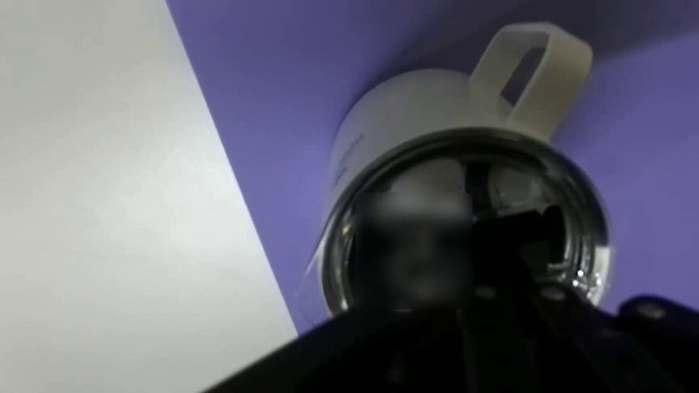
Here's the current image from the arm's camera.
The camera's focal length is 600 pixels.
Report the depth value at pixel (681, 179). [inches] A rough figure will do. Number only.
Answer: 11
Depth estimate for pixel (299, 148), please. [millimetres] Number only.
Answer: 266
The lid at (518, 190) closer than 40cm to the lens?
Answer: yep
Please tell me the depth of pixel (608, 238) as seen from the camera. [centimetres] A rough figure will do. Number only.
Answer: 17
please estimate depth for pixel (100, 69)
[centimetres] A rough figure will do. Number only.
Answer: 25
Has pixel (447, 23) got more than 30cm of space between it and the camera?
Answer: nope
